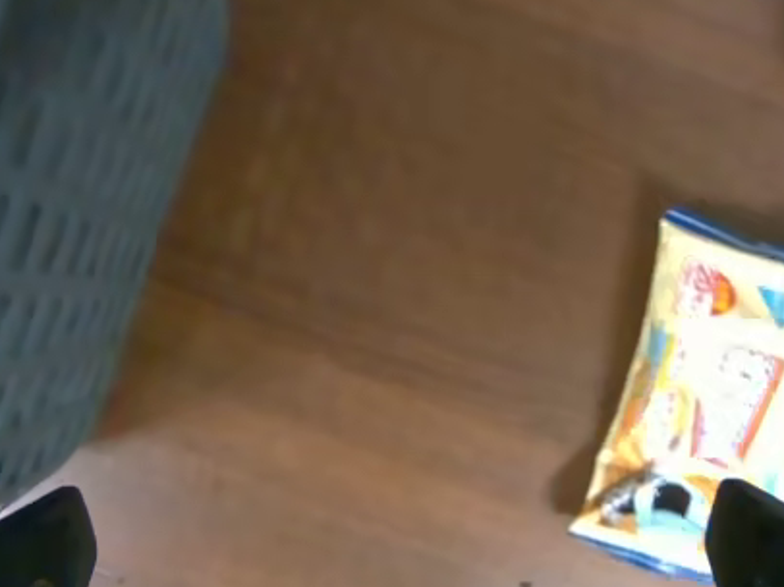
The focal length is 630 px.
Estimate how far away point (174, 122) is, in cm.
35.0
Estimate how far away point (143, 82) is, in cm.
27.7
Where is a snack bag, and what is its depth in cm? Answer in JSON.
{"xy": [757, 306], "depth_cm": 38.7}
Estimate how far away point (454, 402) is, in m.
0.426
